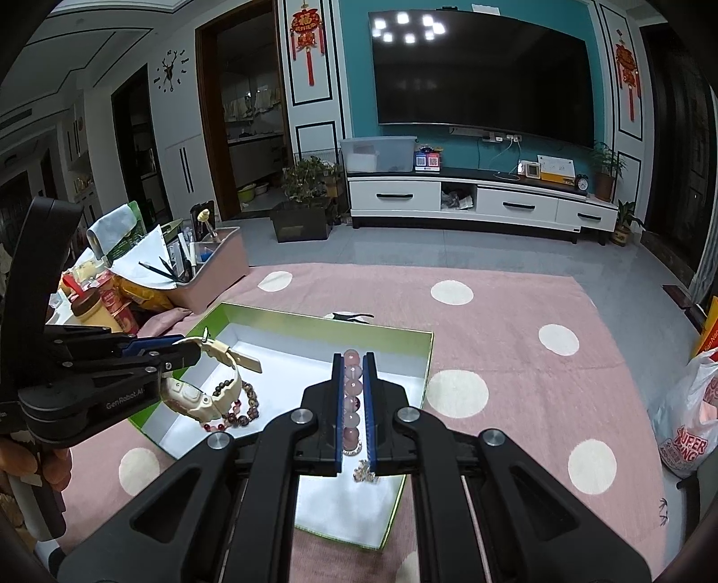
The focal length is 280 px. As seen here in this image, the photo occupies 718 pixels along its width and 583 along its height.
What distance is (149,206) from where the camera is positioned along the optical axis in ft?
9.756

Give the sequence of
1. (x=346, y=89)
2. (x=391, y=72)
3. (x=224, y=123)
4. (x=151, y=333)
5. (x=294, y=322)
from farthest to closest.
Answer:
(x=224, y=123)
(x=346, y=89)
(x=391, y=72)
(x=151, y=333)
(x=294, y=322)

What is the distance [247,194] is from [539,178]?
9.794ft

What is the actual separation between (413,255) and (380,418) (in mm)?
1486

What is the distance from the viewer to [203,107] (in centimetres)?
183.4

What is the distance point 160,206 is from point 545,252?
447.1 centimetres

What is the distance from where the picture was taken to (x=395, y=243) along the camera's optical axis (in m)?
1.649

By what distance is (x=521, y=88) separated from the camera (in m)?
1.240

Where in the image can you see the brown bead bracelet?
(242, 404)

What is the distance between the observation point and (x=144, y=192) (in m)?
2.836

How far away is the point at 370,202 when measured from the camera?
1745mm

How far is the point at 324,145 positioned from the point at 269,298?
177.7 cm

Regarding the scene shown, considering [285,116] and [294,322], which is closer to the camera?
[294,322]

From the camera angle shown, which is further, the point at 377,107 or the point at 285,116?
the point at 285,116

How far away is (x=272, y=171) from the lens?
3410 millimetres

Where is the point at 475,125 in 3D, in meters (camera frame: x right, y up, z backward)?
(0.818, 1.130, -1.507)

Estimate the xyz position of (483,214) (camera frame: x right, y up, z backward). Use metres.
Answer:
(0.831, 0.498, -1.603)

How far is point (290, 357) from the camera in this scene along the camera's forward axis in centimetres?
34.6
